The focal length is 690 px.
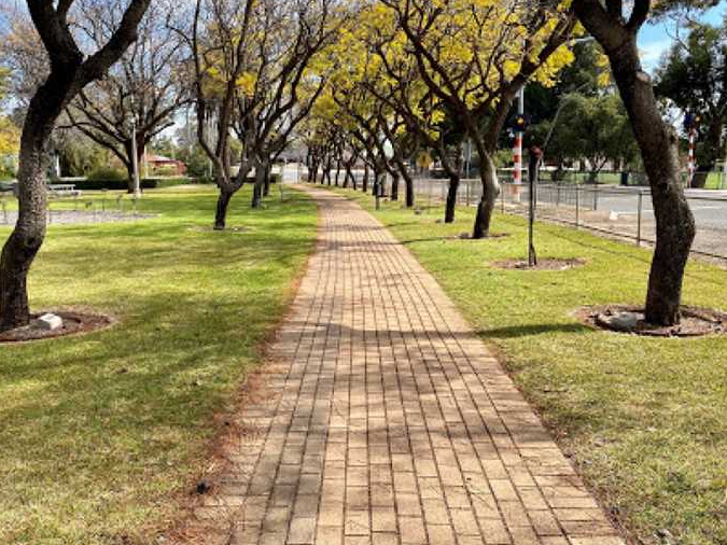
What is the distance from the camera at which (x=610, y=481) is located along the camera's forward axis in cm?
373

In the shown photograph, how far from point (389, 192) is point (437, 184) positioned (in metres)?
3.77

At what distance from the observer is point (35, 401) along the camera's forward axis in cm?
494

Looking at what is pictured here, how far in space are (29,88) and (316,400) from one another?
125 feet

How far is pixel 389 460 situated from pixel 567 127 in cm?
5918

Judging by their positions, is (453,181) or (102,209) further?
(102,209)

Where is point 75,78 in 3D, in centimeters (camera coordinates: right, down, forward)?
(-280, -189, 657)

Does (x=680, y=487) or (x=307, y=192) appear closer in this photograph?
(x=680, y=487)

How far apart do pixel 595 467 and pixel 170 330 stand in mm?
4673

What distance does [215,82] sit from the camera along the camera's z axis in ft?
87.0

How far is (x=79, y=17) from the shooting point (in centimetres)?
3252

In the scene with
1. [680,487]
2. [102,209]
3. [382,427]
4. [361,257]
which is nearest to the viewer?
[680,487]

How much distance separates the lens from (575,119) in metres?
58.4

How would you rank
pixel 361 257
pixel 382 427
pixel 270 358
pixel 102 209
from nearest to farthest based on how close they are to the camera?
1. pixel 382 427
2. pixel 270 358
3. pixel 361 257
4. pixel 102 209

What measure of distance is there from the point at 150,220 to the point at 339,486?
20080 millimetres

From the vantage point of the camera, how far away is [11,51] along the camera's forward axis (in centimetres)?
3587

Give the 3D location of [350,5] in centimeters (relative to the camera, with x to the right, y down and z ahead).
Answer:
(-36, -735, 1886)

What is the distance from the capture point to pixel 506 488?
145 inches

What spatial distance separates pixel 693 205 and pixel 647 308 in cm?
2153

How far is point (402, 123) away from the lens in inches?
1212

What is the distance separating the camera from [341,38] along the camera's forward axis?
19350mm

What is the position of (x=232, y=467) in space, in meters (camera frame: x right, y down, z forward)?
(-0.75, 1.11, 3.91)

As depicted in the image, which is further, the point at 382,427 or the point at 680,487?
the point at 382,427
